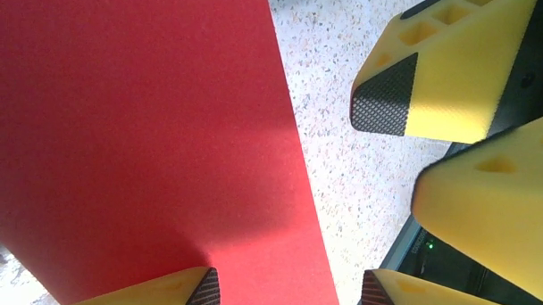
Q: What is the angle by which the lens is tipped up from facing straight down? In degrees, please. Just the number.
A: 51
